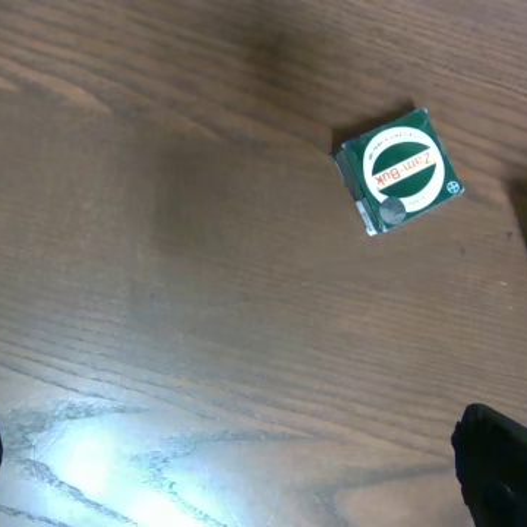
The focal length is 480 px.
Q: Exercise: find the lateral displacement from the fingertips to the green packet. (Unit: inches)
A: Right: 4.4 inches
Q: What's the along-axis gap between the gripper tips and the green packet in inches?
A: 9.1 inches
